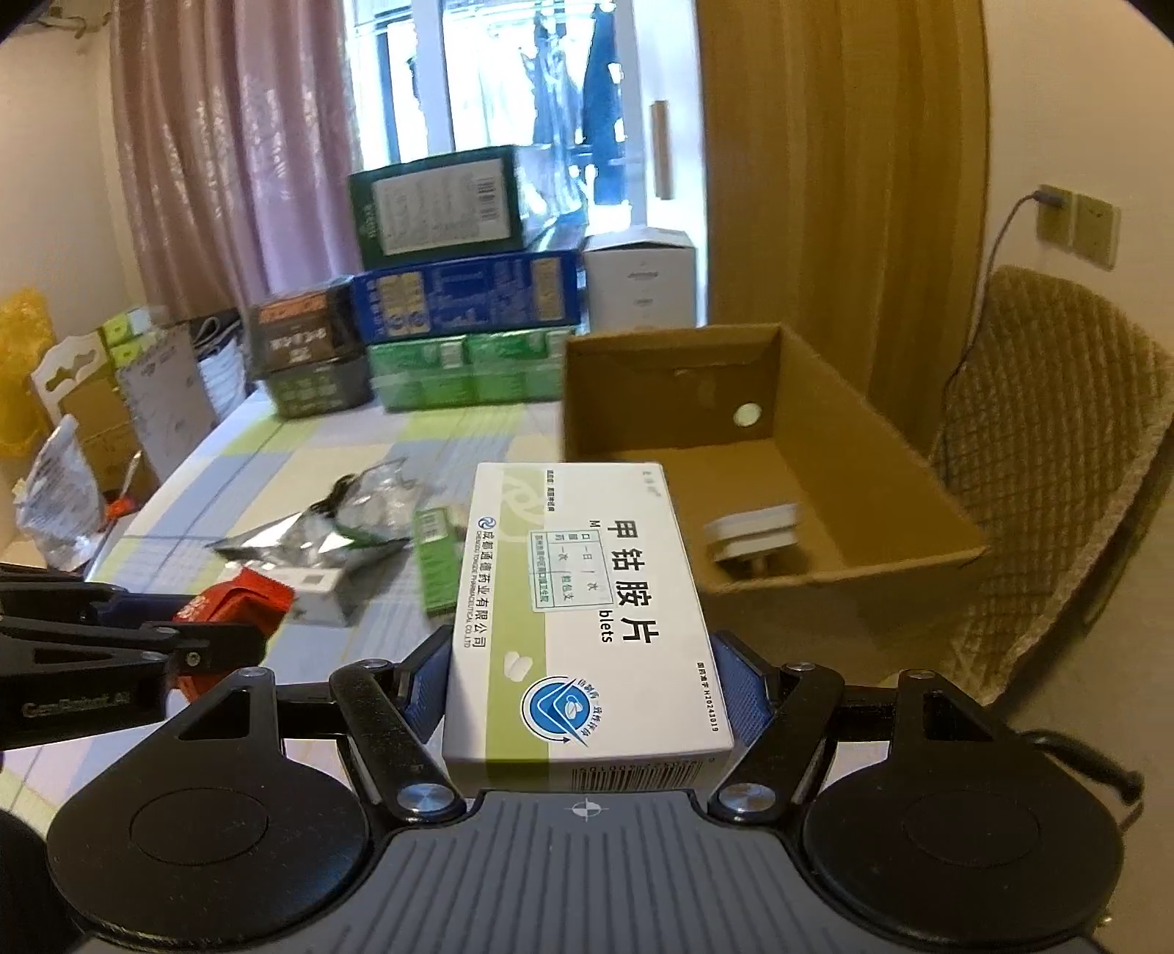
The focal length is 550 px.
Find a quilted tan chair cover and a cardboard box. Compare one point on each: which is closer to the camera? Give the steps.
Quilted tan chair cover: at (1021, 475), depth ≈ 59.2 cm
Cardboard box: at (580, 677), depth ≈ 12.2 cm
Compare the depths: 12.2 < 59.2
Closer: cardboard box
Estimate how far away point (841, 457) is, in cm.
39.3
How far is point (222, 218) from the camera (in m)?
1.303
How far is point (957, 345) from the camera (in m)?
0.789
